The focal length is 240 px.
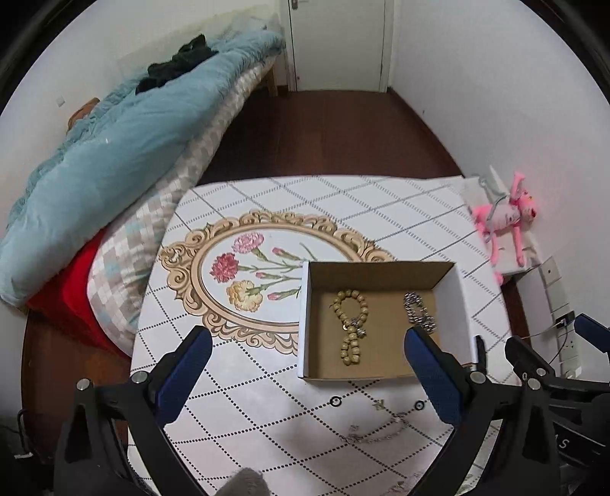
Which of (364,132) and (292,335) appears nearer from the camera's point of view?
(292,335)

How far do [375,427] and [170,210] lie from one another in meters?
0.516

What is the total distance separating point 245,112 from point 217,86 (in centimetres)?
119.0

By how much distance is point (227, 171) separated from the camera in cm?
114.4

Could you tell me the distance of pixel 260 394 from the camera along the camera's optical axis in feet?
0.775

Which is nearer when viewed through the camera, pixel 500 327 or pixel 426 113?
pixel 500 327

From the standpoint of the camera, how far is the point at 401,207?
1.216 ft

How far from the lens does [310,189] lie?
399mm

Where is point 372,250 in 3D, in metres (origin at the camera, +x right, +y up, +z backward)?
(0.095, 0.012, -0.329)

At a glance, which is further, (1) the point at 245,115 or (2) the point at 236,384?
(1) the point at 245,115

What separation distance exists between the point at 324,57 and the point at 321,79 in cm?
23.4

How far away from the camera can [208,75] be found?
59.1 cm

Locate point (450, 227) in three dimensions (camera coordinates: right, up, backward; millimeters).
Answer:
(244, 53, -345)

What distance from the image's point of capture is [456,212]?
1.187ft

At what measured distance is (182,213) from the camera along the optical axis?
1.282 feet

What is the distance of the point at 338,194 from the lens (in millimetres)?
390

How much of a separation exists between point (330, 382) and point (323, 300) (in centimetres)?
10.3

